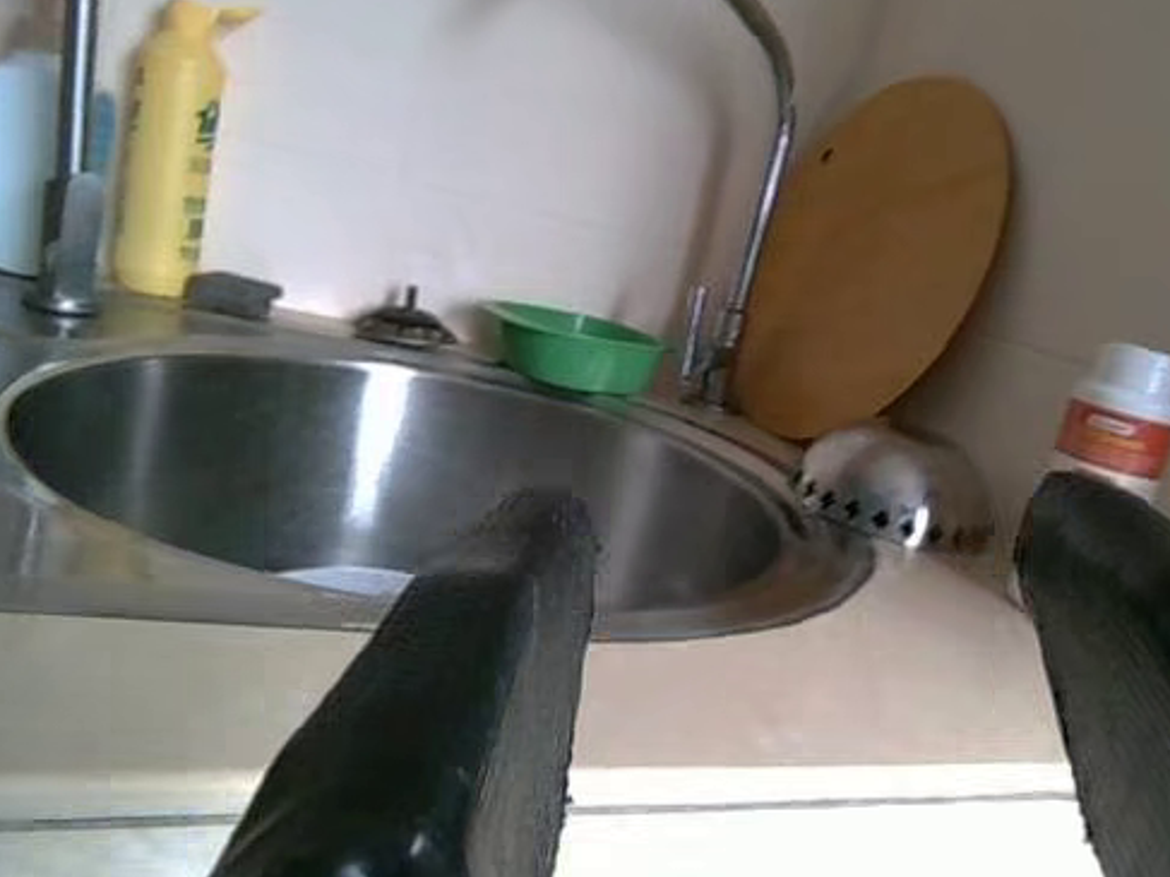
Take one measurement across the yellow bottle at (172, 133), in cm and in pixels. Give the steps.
True size ~ 18.4 cm
Edges: (135, 291), (204, 3)
Size in the image = sqrt((204 - 135)**2 + (291 - 3)**2) = 296 px
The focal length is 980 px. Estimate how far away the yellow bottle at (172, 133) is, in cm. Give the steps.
Depth = focal length * true size / size in the image = 980 * 18.4 / 296 = 60.9 cm
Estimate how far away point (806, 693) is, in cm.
31.3
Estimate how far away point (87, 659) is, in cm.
23.3
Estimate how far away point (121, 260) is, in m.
0.61
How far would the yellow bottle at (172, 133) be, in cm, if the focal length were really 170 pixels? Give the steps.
Depth = focal length * true size / size in the image = 170 * 18.4 / 296 = 10.6 cm
